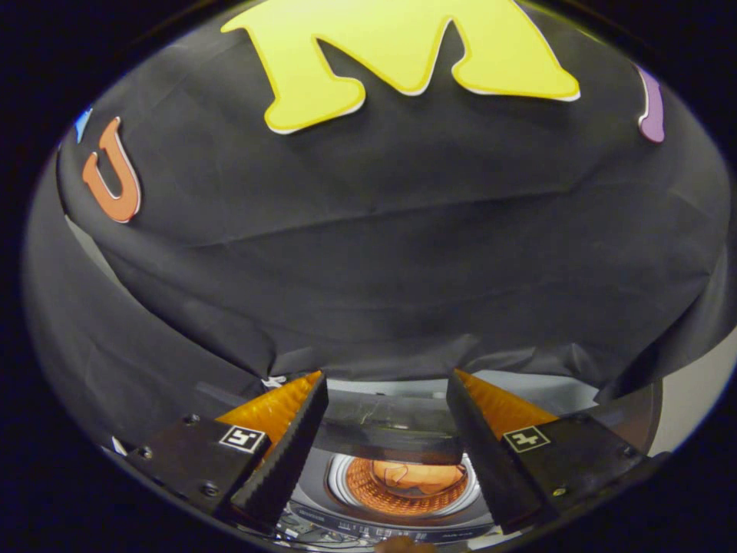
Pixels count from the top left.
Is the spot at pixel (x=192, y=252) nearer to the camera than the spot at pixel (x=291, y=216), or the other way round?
The spot at pixel (x=291, y=216).
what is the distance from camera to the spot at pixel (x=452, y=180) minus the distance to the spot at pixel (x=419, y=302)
Around -27.6 cm.
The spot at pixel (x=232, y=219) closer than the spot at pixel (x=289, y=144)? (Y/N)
N.
